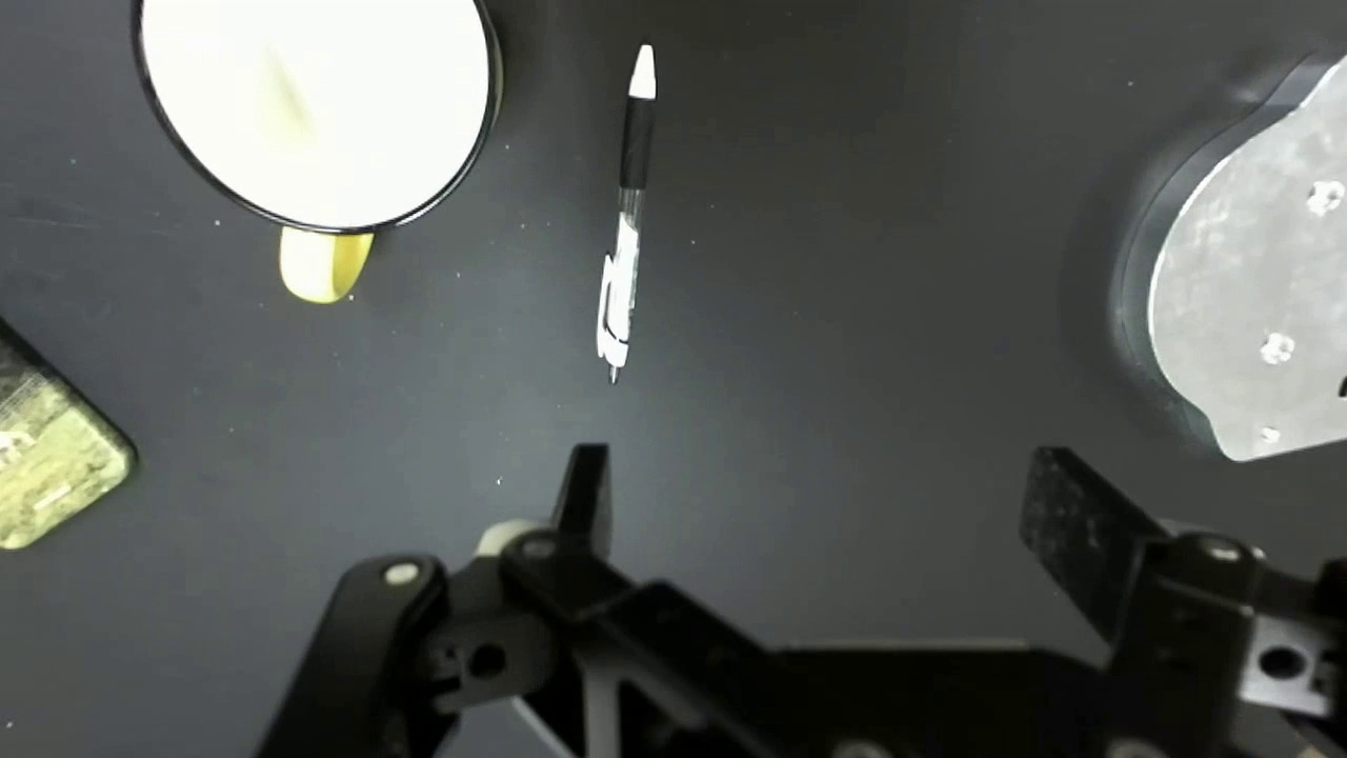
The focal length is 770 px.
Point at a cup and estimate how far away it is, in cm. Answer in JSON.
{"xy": [322, 262], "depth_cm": 24.8}
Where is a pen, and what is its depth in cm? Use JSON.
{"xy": [635, 158], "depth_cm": 31.4}
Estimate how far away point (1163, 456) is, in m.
0.41
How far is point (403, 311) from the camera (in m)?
0.33
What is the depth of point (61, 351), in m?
0.32
